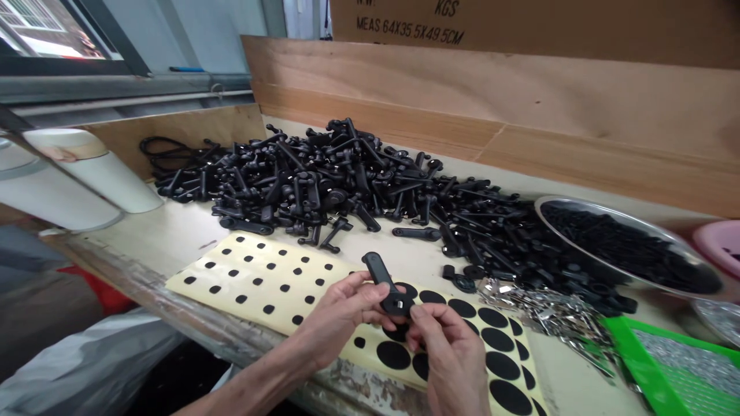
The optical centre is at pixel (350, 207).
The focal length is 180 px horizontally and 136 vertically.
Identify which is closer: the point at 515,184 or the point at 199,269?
the point at 199,269

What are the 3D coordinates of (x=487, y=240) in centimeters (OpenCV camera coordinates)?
(27.7, 8.9, 36.4)

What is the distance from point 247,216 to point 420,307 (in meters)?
0.349

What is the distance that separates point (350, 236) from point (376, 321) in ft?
0.606

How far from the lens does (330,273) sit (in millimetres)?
288

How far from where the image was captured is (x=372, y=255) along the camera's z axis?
24.6cm

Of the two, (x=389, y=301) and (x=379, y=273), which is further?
(x=379, y=273)

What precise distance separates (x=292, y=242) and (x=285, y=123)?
54.4cm

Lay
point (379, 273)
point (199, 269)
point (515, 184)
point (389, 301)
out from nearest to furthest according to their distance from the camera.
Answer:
point (389, 301), point (379, 273), point (199, 269), point (515, 184)

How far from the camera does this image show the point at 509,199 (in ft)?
1.433

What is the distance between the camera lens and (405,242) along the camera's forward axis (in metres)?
0.369

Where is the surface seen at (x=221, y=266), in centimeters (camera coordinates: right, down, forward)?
(-20.2, 12.2, 28.2)

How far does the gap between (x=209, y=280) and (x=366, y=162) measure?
401 millimetres

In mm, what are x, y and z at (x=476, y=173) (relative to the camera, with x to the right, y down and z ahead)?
(336, -119, 479)

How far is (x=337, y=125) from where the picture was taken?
0.399 metres

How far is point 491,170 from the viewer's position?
46.6cm

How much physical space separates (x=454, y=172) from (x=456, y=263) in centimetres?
32.2

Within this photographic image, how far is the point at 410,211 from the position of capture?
0.418 m

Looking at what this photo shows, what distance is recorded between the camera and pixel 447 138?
0.448m

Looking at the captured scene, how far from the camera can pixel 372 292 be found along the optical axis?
204 mm

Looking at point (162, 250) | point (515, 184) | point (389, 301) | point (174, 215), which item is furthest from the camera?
point (515, 184)

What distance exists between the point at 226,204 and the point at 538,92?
65.3 centimetres

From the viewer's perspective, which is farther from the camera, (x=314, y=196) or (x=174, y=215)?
(x=174, y=215)
